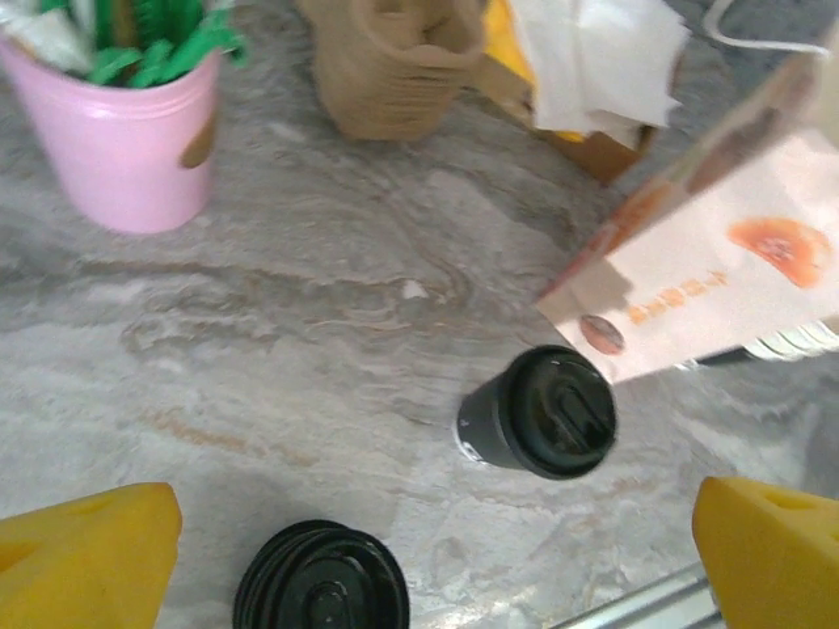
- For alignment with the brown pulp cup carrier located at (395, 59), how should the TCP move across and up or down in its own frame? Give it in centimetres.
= left 2.6, up 7.9
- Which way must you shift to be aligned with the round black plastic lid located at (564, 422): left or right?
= right
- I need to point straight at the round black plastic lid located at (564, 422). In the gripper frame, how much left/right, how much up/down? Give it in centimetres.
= right 8.4, down 12.9
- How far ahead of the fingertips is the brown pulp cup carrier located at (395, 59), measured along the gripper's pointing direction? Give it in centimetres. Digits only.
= 32.2
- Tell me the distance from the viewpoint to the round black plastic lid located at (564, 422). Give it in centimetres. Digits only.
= 32.4
